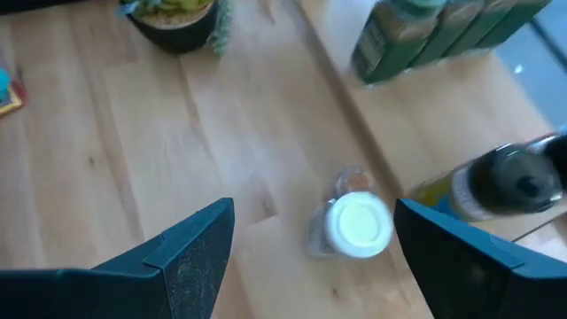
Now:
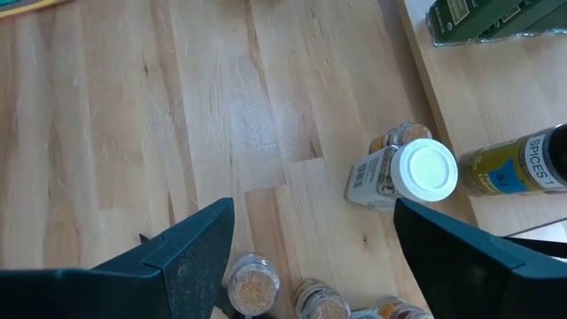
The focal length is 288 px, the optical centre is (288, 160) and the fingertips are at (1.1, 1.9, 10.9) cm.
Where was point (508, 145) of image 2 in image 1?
[443, 178]
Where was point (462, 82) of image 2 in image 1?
[399, 117]
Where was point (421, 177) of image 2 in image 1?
[352, 233]
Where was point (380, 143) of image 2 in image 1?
[330, 191]
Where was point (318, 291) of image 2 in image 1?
out of view
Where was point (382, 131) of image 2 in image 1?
[333, 176]
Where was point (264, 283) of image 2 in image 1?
out of view
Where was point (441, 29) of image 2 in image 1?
[366, 71]
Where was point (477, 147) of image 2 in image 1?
[424, 179]
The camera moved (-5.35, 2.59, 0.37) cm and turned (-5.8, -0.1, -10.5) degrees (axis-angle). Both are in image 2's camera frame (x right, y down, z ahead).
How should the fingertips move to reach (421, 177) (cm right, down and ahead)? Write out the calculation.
Same point in image 1: (352, 233)
Lens distortion: small
Corrected for the turn = (352, 233) rotated by (5.8, 0.1, 10.5) degrees = (340, 213)
Shift in x = 340 - 421 = -81 px
Pixels from centre = 340 - 288 = 52 px
Depth = (focal length × move right - pixels from centre × move ahead) / shift = (288 × (-5.35) - 52 × 0.37) / (-81) = (-1540.8 - 19.24) / (-81) = -1560.04 / (-81) = 19.3 cm
Right of the camera = (x - centre x) × depth / focal length = (421 - 288) × 19.3 / 288 = 8.9 cm
Down from the camera = (y - centre y) × depth / focal length = (177 - 160) × 19.3 / 288 = 1.1 cm
From the fingertips = (right, down, depth) - fingertips = (8.9, 1.1, 19.3) - (1.1, 1.9, 10.9) = (7.8, -0.8, 8.4) cm
Between the fingers? no
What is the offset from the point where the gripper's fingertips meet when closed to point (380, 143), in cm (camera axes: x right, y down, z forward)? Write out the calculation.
Same point in image 1: (330, 191)
Lens distortion: small
Corrected for the turn = (330, 191) rotated by (5.8, 0.1, 10.5) degrees = (327, 169)
Shift in x = 327 - 380 = -53 px
Pixels from centre = 327 - 288 = 39 px
Depth = (focal length × move right - pixels from centre × move ahead) / shift = (288 × (-5.35) - 39 × 0.37) / (-53) = (-1540.8 - 14.43) / (-53) = -1555.23 / (-53) = 29.3 cm
Right of the camera = (x - centre x) × depth / focal length = (380 - 288) × 29.3 / 288 = 9.4 cm
Down from the camera = (y - centre y) × depth / focal length = (143 - 160) × 29.3 / 288 = -1.7 cm
From the fingertips = (right, down, depth) - fingertips = (9.4, -1.7, 29.3) - (1.1, 1.9, 10.9) = (8.3, -3.6, 18.4) cm
Between the fingers? no
